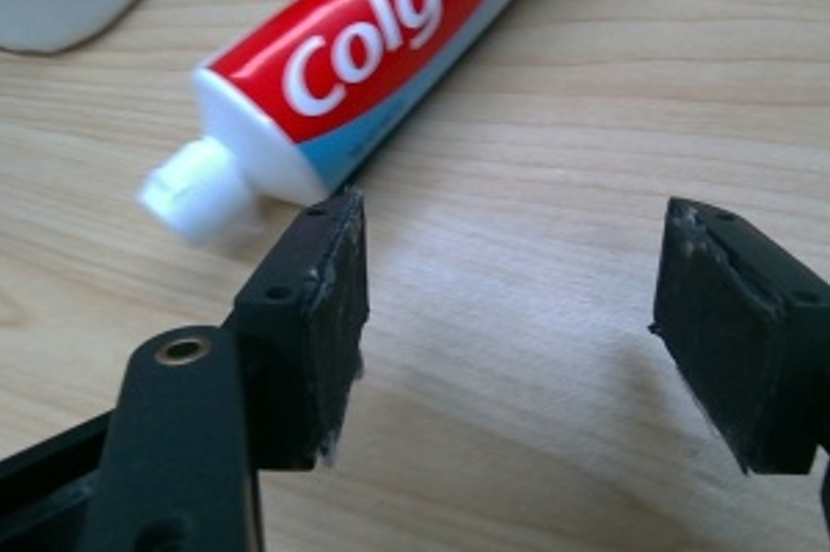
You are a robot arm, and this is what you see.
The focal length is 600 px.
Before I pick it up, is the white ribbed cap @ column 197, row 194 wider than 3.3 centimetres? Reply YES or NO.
NO
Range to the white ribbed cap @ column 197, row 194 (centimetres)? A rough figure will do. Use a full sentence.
From the lens, the white ribbed cap @ column 197, row 194 is about 12 centimetres away.
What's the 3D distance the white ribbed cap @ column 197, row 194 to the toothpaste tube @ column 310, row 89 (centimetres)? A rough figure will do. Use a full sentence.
The segment joining the white ribbed cap @ column 197, row 194 and the toothpaste tube @ column 310, row 89 has a length of 3 centimetres.
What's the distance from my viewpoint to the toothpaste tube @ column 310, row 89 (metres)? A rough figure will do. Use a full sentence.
The toothpaste tube @ column 310, row 89 has a depth from the camera of 0.12 metres.
